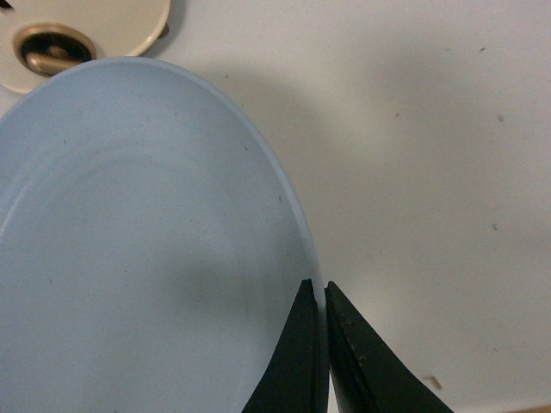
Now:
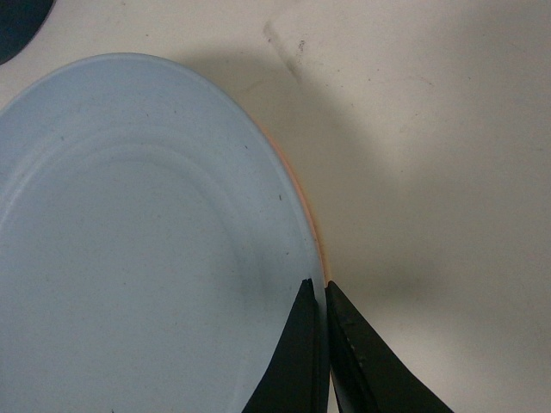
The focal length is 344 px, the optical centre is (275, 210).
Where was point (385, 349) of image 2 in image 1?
on the gripper
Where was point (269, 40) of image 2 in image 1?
out of view
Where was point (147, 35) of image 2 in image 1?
out of view
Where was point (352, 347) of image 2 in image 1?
on the gripper
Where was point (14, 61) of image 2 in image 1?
out of view
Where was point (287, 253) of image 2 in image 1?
moved
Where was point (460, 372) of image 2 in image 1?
out of view
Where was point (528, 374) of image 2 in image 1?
out of view
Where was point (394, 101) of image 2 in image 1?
out of view
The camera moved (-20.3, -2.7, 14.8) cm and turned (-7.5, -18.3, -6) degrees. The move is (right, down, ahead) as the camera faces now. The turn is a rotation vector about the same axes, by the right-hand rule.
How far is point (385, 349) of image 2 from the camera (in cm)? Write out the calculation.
Match in image 1: it moves with the camera, so can't triangulate
Depth by eye ≈ 7.2 cm
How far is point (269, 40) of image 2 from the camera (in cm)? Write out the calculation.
Match in image 1: out of view, so can't triangulate
Depth by eye ≈ 17.5 cm
